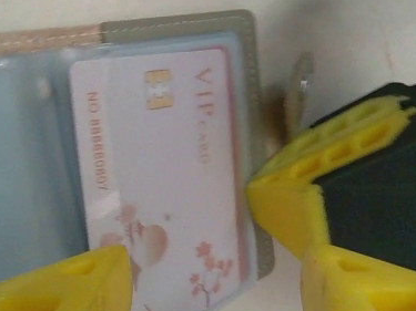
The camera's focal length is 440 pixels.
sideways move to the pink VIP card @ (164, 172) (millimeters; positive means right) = -16
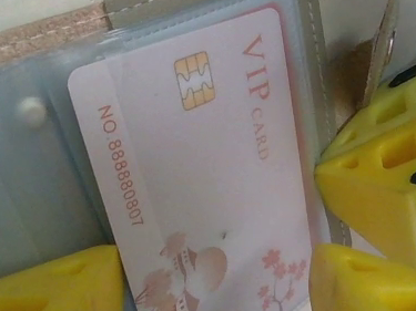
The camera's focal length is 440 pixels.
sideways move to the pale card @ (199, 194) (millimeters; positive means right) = -4
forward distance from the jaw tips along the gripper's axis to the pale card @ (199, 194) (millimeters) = 15
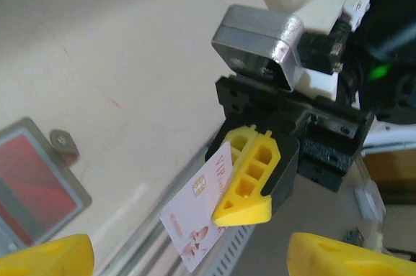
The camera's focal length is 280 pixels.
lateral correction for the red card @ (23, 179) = left
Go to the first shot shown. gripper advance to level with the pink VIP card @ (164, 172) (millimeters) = 43
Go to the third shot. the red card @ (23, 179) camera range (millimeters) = 249
